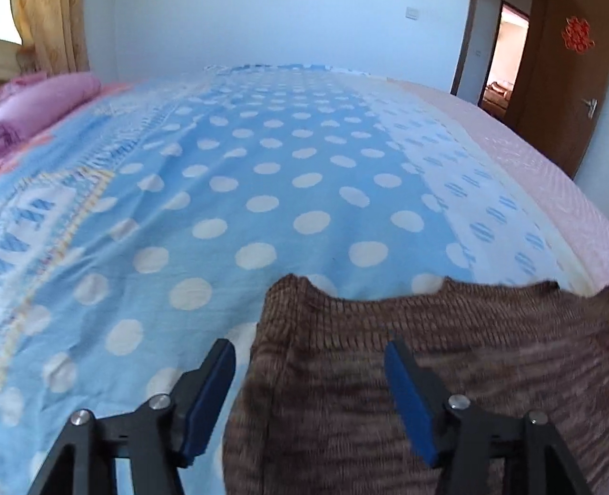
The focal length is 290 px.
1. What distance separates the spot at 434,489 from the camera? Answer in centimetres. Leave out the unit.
9.4
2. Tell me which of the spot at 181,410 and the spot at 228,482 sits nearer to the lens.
spot at 181,410
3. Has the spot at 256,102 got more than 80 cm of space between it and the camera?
No
